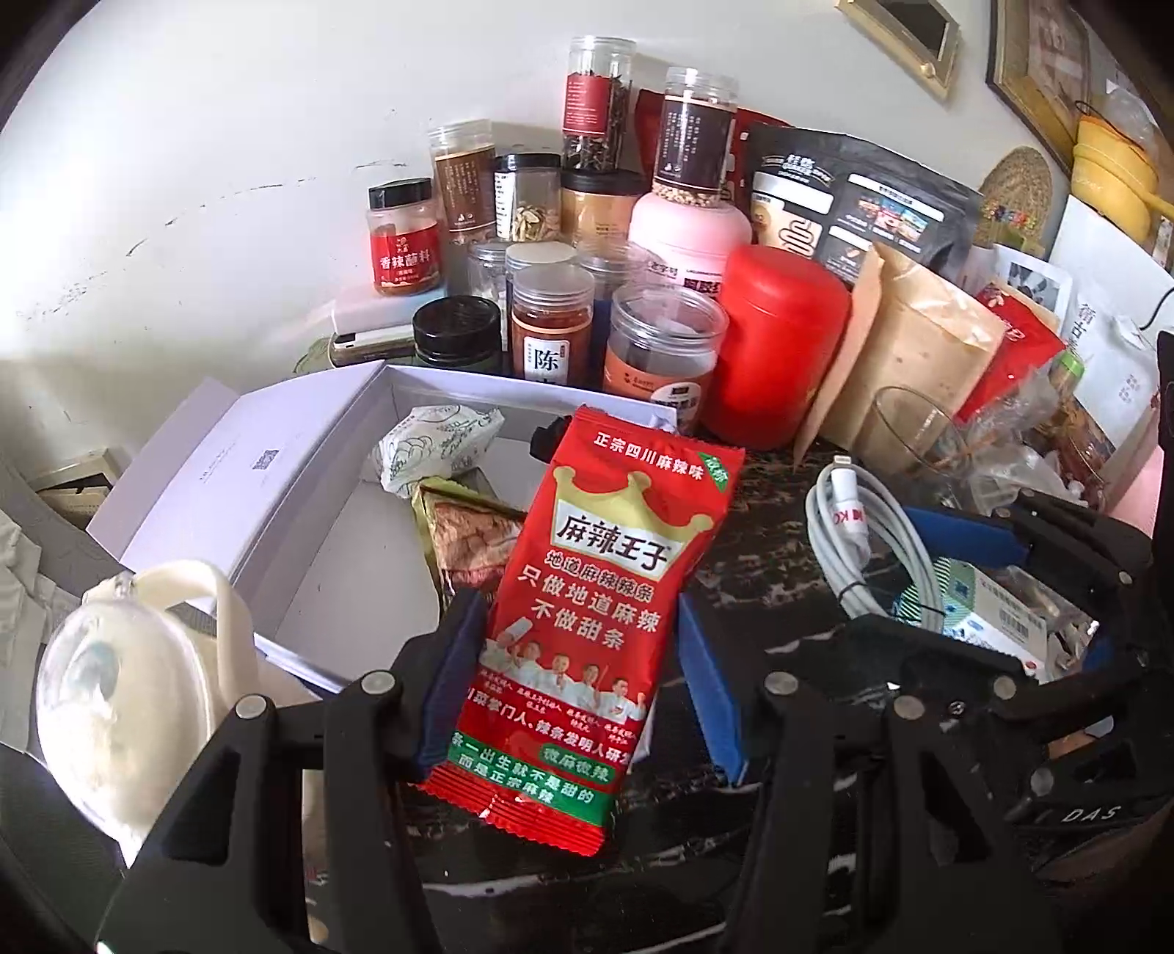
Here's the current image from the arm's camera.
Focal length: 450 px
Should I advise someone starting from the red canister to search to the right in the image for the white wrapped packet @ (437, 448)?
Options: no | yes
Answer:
no
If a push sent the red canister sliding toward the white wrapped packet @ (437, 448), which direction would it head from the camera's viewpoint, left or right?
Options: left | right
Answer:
left
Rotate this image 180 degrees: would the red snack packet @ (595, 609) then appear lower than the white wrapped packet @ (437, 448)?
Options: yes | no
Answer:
no
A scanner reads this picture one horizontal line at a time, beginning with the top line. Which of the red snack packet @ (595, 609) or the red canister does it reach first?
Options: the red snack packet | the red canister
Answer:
the red canister
